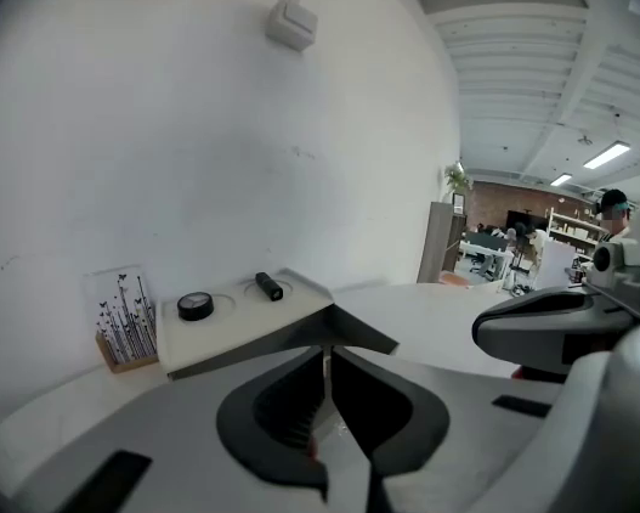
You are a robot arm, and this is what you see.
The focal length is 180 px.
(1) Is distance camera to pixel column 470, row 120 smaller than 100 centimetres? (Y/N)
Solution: N
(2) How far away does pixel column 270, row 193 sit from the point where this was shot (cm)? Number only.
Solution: 31.4
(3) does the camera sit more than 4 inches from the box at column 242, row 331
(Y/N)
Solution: Y
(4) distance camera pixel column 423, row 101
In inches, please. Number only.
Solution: 25.6
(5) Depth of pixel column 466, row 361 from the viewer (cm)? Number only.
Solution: 23.2
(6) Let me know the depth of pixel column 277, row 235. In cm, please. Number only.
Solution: 34.6
